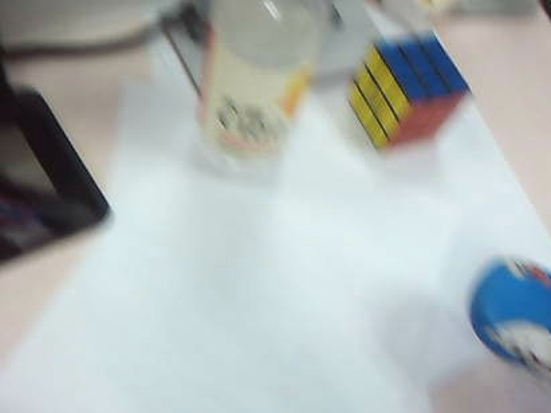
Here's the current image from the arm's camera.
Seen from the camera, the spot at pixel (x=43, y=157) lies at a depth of 0.395 meters.
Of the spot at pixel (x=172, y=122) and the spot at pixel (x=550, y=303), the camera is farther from the spot at pixel (x=172, y=122).
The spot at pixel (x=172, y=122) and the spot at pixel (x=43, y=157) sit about 0.090 meters from each other.
